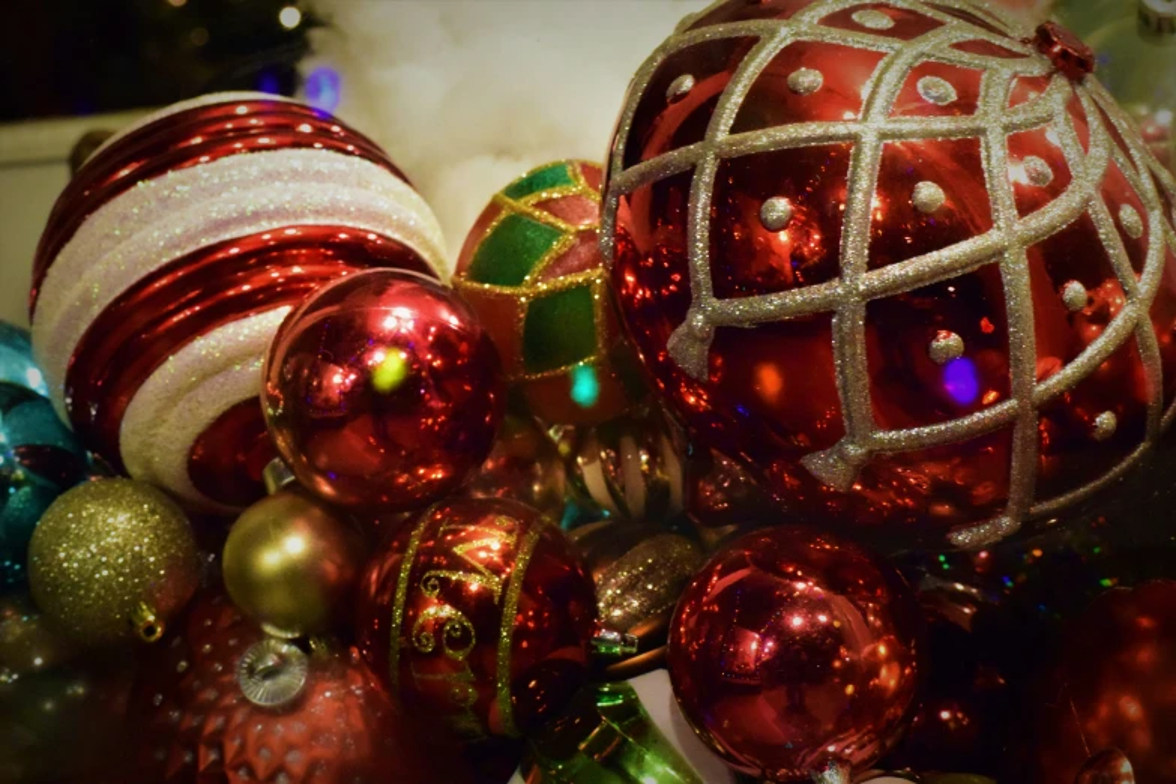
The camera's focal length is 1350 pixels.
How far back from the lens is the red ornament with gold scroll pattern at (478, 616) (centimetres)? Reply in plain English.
That's 42.6 cm.
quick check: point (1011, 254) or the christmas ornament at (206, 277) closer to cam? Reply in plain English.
Point (1011, 254), by the look of it.
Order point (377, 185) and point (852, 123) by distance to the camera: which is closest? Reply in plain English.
Point (852, 123) is in front.
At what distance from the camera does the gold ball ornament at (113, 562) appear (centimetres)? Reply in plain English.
It's roughly 47.8 cm from the lens.
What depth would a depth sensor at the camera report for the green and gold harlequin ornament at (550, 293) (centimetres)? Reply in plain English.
48.5 cm.
